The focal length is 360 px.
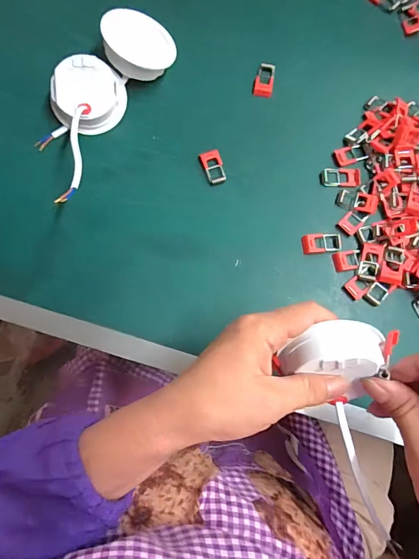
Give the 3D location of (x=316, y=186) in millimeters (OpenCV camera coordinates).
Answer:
(106, -92, 361)

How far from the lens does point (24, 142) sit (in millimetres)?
362

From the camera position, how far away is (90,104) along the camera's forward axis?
347 mm

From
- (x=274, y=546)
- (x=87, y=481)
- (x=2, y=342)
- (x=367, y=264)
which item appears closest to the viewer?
(x=87, y=481)

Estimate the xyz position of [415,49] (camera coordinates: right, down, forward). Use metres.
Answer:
(0.228, -0.254, 0.402)

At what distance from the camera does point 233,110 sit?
376mm

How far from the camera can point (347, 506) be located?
0.40 m

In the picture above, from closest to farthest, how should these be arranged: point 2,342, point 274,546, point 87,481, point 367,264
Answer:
point 87,481
point 274,546
point 367,264
point 2,342

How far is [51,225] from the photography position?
34.6 centimetres

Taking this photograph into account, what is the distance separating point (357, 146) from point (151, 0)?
0.893 feet

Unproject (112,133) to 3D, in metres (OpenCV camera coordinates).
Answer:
(-0.098, -0.147, 0.368)

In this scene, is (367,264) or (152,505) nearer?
(152,505)

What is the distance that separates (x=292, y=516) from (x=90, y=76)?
17.32 inches

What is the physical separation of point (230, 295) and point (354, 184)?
0.552 feet

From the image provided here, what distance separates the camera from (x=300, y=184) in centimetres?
36.1

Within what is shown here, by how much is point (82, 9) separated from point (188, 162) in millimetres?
208

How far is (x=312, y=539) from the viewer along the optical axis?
0.30 m

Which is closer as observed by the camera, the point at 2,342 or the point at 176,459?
the point at 176,459

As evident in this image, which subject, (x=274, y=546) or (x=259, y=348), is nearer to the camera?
(x=259, y=348)

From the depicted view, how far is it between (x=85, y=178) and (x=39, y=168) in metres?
0.05

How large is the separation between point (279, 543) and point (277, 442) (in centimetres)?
15.5

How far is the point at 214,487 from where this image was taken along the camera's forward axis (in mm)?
302

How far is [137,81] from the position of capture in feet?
1.23
